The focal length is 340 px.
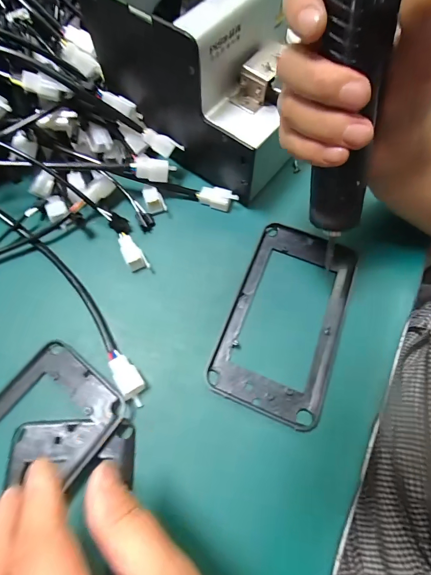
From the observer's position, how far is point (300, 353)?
0.923 ft

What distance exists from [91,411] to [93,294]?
0.314ft

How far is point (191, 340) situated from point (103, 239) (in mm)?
130

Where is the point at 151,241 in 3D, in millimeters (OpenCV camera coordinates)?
(-60, -44, 316)

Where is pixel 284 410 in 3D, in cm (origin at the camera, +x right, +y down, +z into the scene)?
(5.1, 9.0, 26.5)

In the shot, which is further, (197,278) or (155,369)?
(197,278)

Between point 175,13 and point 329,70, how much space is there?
0.193m

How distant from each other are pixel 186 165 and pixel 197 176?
0.62 inches

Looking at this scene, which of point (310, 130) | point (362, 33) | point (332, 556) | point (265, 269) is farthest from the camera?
point (265, 269)

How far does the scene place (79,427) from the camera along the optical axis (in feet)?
0.843

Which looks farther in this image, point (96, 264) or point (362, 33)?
point (96, 264)

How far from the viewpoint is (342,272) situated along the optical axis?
30.3cm

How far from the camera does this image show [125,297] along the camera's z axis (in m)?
0.300

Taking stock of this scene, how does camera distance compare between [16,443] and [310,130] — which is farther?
[16,443]

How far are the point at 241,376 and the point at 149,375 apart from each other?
0.237 feet

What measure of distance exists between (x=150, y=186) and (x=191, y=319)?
134 millimetres

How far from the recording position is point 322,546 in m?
0.244

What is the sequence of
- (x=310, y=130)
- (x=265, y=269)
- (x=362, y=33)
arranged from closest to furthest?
1. (x=362, y=33)
2. (x=310, y=130)
3. (x=265, y=269)

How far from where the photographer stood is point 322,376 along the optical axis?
275 millimetres

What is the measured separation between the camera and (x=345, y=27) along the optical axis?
14.9 centimetres

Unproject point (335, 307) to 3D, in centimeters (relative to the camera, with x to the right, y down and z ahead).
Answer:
(10.2, 1.6, 29.5)

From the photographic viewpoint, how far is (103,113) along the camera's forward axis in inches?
12.00

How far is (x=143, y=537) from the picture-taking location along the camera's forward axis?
0.167 m
